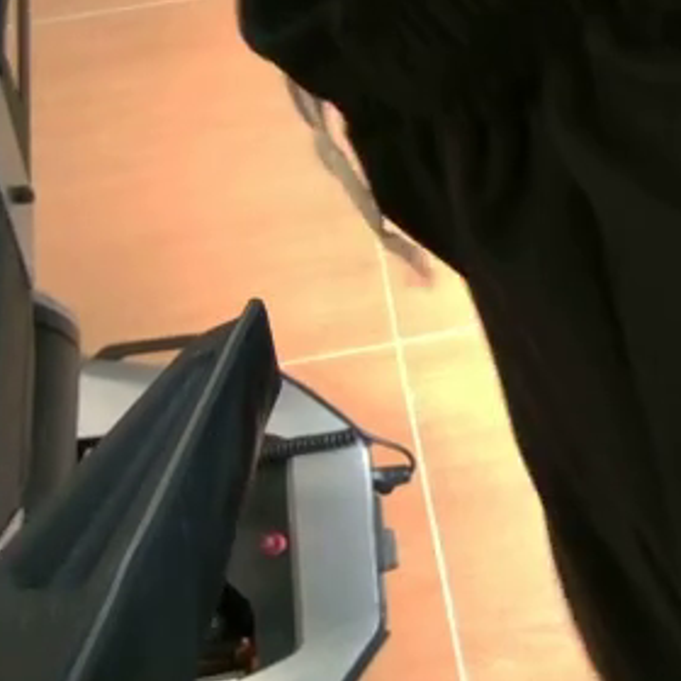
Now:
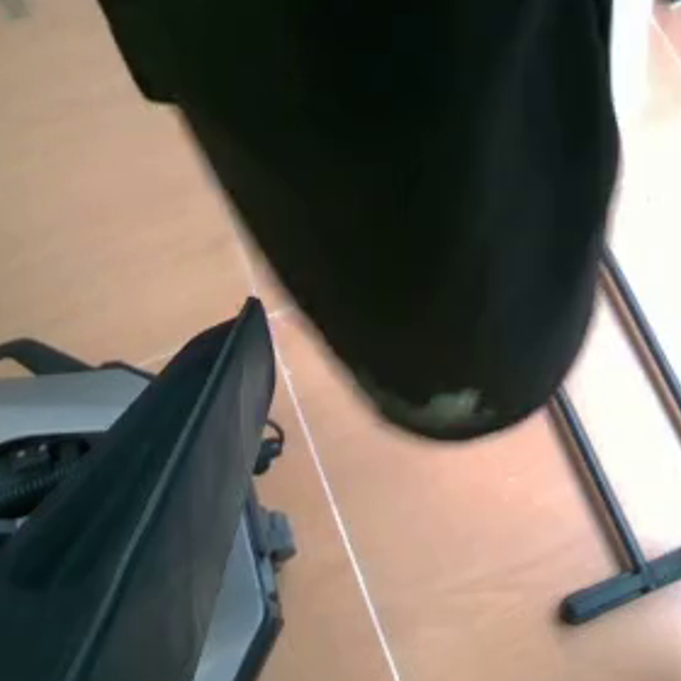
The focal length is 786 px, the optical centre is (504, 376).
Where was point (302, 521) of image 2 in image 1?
[406, 539]
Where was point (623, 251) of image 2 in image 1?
out of view
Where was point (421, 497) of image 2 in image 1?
[515, 536]
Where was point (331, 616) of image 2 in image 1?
[416, 631]
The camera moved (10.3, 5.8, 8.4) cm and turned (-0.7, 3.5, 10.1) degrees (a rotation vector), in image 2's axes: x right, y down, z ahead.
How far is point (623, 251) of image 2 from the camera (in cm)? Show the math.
Same point in image 1: out of view, so can't triangulate
Depth ~ 123.7 cm
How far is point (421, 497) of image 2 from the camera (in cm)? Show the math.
Same point in image 1: (515, 536)
Lens distortion: small
Without the rotation = (515, 536) rotated by (0.7, -3.5, -10.1) degrees = (494, 526)
Disparity in x = 494 - 421 = 73 px
Pixels from centre = 494 - 504 = -10 px
Depth = (focal length * move right - pixels from centre * move ahead) / disparity = (786 * 10.3 - (-10) * 8.4) / 73 = (8095.8 - (-84)) / 73 = 8179.8 / 73 = 112.1 cm
